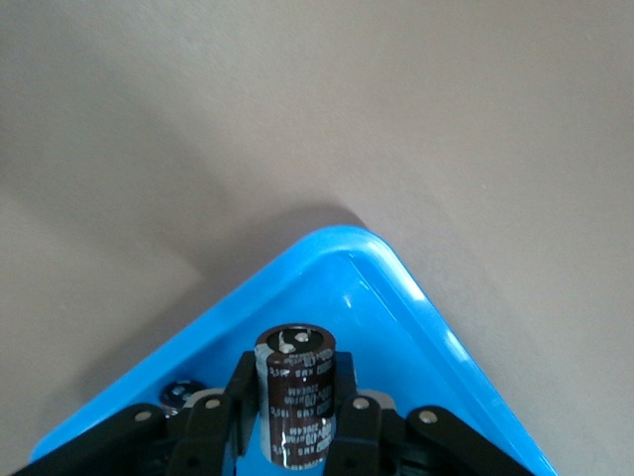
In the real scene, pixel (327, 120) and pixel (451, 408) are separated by 21.6cm, point to point.
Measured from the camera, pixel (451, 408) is 27.4cm away.
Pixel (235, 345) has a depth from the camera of 24.8cm.
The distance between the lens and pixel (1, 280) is 22.8cm.
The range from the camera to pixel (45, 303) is 23.4cm.
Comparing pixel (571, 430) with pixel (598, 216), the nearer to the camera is pixel (598, 216).
